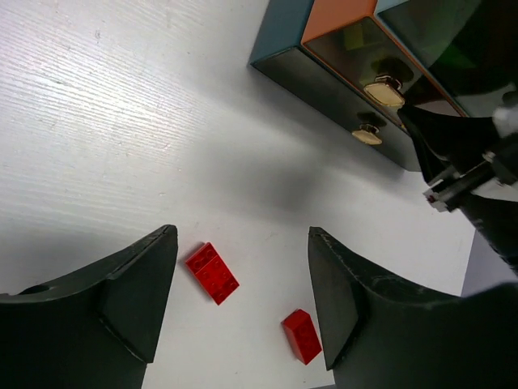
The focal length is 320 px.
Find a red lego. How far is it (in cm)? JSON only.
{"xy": [205, 265], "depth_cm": 32.0}
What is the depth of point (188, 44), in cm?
30.4
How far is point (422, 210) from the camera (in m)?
0.56
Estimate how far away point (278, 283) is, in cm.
39.9
